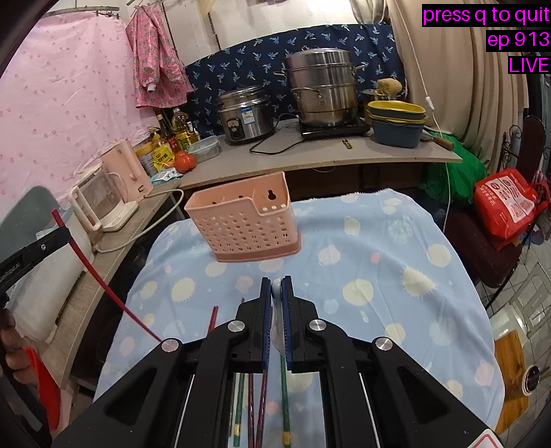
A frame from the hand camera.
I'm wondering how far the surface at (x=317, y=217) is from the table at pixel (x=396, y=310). ~9.8 inches
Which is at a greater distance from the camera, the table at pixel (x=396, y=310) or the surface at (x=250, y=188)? The more distant is the surface at (x=250, y=188).
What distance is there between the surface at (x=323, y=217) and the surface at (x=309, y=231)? approx 1.7 inches
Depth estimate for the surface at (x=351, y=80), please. 24.7 inches, roughly.
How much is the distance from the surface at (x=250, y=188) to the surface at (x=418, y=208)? Estimated: 14.2 inches.
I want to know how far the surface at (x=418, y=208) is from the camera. Depth: 15.4 inches.
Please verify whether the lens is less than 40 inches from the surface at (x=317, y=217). Yep.
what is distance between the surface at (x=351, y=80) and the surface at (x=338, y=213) I'd say 23.5 inches.
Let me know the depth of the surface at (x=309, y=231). Approximately 17.6 inches.
